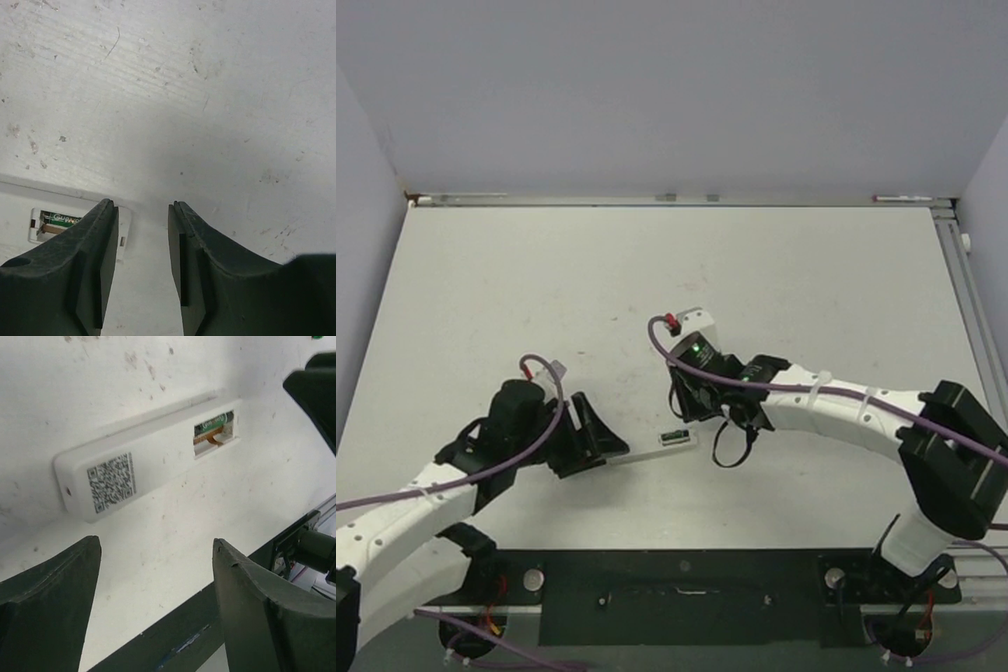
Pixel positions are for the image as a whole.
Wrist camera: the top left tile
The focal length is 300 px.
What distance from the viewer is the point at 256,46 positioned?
19.0 cm

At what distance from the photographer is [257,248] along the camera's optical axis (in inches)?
8.52

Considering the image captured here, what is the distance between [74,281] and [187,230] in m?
0.045

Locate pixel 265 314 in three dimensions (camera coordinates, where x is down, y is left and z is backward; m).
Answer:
(0.021, -0.014, -0.044)

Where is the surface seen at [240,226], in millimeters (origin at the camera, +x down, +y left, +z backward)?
(40, -49, -212)

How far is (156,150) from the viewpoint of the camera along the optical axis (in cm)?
20.0

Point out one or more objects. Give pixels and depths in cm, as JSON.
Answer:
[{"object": "seated battery", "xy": [61, 218], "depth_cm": 18.8}]

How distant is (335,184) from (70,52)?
0.193 m

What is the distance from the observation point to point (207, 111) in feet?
0.644

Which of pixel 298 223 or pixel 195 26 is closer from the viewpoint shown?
pixel 195 26

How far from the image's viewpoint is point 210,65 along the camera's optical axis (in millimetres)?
191

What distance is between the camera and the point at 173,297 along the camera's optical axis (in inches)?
8.73

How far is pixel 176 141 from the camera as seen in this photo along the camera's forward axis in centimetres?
19.9

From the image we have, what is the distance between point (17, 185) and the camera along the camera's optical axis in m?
0.202

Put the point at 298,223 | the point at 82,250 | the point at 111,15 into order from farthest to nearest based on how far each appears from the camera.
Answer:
the point at 298,223 → the point at 111,15 → the point at 82,250

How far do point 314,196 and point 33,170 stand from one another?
19.0cm

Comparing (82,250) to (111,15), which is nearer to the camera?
(82,250)

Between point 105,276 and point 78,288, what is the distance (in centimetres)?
4.8
